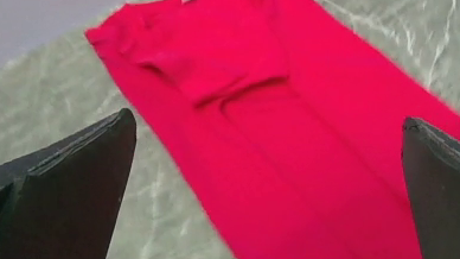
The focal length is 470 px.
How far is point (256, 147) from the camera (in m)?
0.486
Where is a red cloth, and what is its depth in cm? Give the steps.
Pixel: (278, 112)
Edges: (215, 225), (419, 84)
Size in the image = sqrt((419 - 215)**2 + (225 - 84)**2) = 248 px
True size ~ 25.6 cm
Distance = focal length * true size / size in the image = 470 * 25.6 / 248 = 48.5 cm
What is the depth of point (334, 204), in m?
0.432
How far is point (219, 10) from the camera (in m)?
0.621
